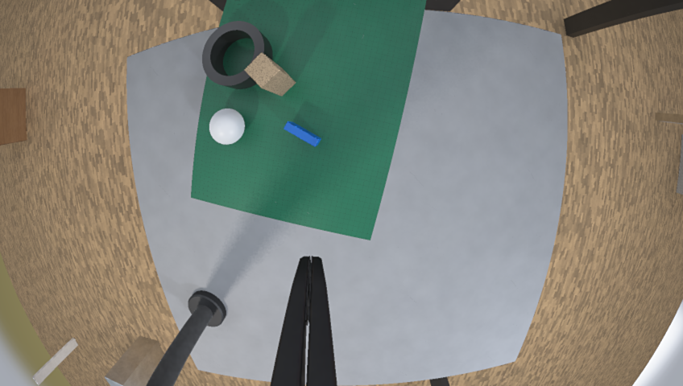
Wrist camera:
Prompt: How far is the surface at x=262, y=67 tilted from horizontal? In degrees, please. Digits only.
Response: 0

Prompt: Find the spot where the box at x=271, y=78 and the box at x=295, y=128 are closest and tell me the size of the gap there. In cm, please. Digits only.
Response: 4.6

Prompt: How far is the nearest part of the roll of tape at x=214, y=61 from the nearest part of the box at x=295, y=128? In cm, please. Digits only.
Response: 8.9

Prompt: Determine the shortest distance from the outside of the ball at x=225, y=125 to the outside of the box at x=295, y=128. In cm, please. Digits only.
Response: 6.8

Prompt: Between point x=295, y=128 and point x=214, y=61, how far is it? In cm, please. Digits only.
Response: 18.1

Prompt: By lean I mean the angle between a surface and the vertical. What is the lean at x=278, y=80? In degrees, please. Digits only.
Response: 0

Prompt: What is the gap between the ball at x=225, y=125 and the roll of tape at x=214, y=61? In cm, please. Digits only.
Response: 3.5

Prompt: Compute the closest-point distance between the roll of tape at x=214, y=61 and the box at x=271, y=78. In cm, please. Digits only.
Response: 1.0

